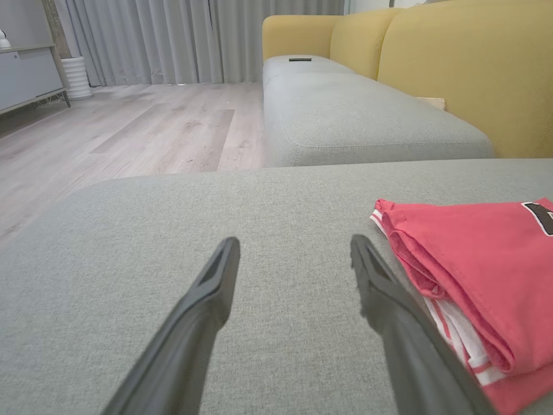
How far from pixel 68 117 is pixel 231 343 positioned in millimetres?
2755

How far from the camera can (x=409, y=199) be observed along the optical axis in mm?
334

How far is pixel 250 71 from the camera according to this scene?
3545 millimetres

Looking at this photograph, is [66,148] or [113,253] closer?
[113,253]

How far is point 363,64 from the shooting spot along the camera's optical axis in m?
1.705

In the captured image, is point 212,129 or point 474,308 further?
point 212,129

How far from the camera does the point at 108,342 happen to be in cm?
20.2

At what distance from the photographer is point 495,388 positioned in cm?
14.9

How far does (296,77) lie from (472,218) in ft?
4.084

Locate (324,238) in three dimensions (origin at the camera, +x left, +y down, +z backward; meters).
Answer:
(-0.048, 0.031, -0.279)

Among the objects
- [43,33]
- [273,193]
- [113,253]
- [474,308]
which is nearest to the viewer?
[474,308]

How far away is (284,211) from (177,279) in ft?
0.453

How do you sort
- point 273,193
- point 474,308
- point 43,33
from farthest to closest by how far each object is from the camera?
point 43,33
point 273,193
point 474,308

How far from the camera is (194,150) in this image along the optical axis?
1.586m

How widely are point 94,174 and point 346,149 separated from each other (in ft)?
4.024

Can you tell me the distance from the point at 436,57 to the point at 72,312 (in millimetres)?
1248

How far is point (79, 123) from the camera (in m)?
2.110

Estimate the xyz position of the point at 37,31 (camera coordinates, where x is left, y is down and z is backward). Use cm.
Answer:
(218.6, -161.1, -262.2)

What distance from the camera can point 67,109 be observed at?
2488 mm

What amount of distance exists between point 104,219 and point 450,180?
45.1 cm

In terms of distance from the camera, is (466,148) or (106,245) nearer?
(106,245)

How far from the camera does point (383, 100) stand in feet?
2.902

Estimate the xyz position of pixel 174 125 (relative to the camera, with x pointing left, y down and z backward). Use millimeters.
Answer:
(691, -557, -1980)
